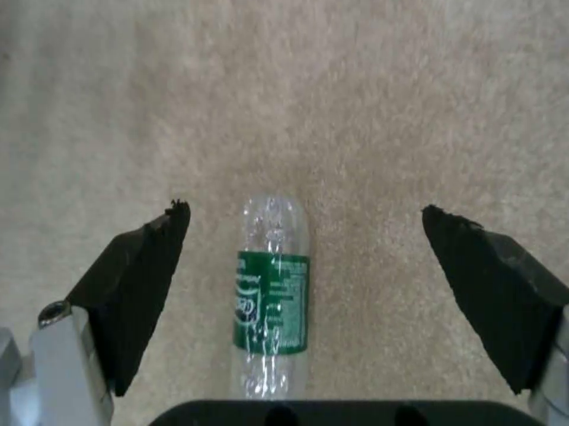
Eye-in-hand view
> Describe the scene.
A clear plastic bottle with a green label lies on a plain beige, carpet-like surface. Two black gripper fingers with grey mounts reach in from the left and right, on either side of the bottle. A dark part of the gripper also shows along the bottom edge.
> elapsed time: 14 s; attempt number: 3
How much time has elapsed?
14 s
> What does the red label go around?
The label is green, and it's around a bottle.
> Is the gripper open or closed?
The gripper is open, with its two fingers spread wide apart.
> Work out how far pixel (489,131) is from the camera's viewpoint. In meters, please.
Approx. 0.26 m.
